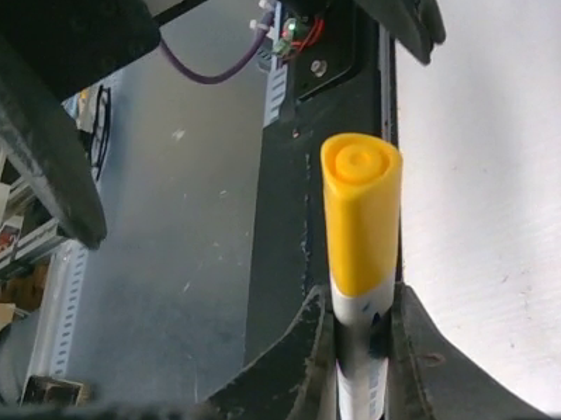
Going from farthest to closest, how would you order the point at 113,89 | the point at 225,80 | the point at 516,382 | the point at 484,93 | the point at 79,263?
the point at 113,89, the point at 79,263, the point at 225,80, the point at 484,93, the point at 516,382

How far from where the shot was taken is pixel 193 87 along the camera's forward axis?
68.7 cm

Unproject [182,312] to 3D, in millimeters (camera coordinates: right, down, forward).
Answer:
(-86, 93, 562)

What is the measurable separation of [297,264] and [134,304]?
9.94 inches

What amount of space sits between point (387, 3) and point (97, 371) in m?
0.591

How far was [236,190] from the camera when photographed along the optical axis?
0.552 m

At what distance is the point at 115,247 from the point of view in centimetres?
71.9

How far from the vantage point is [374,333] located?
4.80 inches

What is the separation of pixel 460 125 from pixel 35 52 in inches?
9.95

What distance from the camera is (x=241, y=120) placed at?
58.4 centimetres

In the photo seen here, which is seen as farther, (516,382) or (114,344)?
(114,344)

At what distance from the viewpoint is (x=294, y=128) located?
0.507 metres

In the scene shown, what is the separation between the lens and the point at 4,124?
144 mm

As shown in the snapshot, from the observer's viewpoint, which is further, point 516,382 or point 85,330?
point 85,330

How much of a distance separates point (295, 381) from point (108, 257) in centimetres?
66.6

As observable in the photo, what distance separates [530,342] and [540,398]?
0.091ft

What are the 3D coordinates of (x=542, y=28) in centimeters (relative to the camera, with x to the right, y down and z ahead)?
(15.4, -10.7, 34.1)

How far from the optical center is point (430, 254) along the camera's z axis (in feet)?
1.167

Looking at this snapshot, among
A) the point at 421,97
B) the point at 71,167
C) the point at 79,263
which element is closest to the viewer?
the point at 71,167

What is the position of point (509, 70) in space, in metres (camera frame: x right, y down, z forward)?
(0.138, -0.084, 0.351)

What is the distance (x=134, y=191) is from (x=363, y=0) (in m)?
0.588

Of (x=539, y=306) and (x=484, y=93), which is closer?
(x=539, y=306)

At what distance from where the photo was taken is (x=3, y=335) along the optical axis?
1.070 metres
